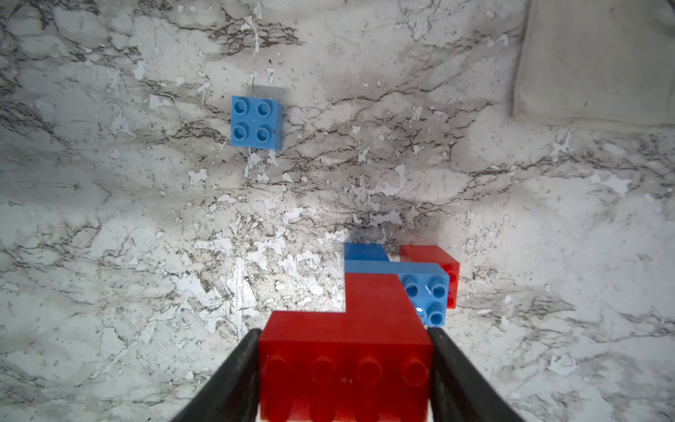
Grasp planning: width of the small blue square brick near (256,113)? About 3.5 centimetres across.
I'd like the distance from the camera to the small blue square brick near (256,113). Looks like 16.7 centimetres.
